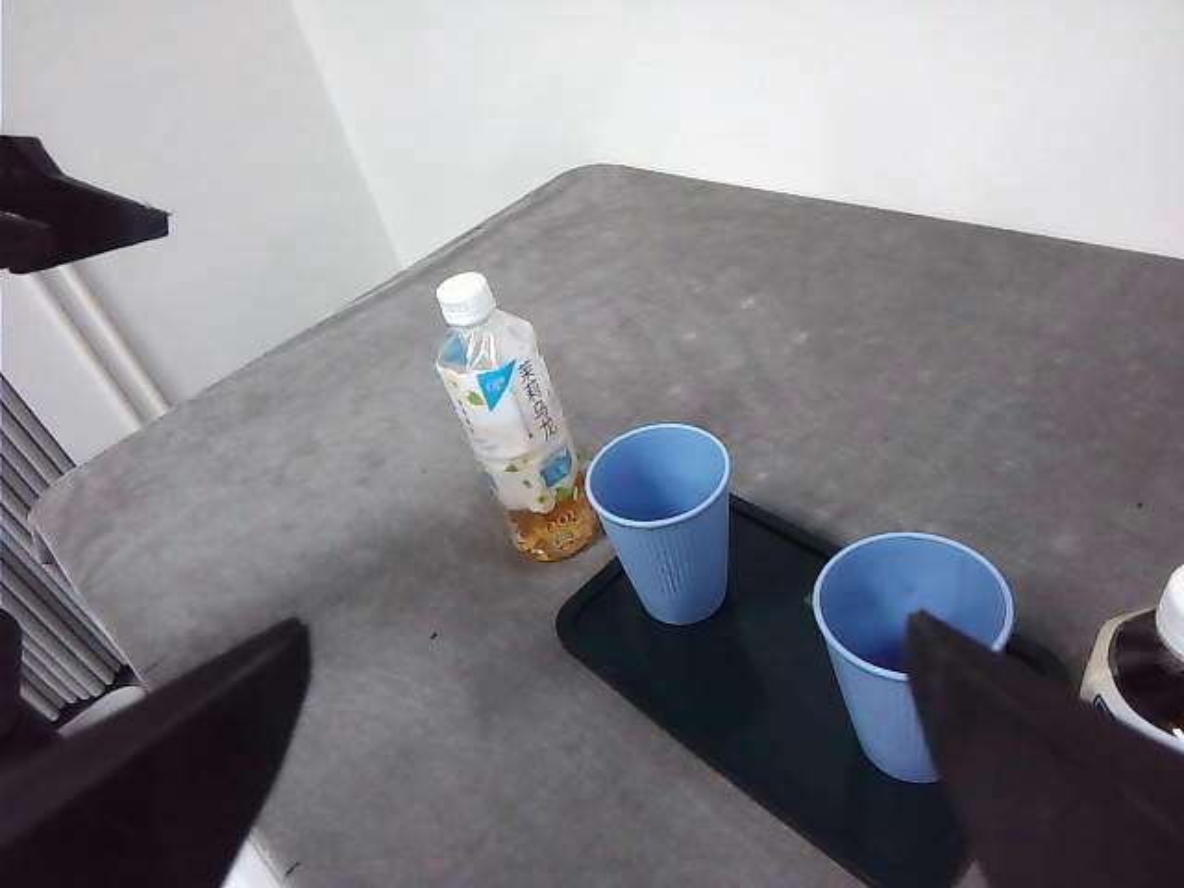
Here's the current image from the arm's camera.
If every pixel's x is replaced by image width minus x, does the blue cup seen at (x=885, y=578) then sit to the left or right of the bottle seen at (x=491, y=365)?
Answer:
Left.
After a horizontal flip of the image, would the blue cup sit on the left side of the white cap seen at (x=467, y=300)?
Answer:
Yes.
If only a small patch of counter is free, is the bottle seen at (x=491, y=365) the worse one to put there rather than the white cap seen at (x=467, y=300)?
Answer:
Yes.
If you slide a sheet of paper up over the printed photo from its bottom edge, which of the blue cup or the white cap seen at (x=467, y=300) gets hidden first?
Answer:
The blue cup.
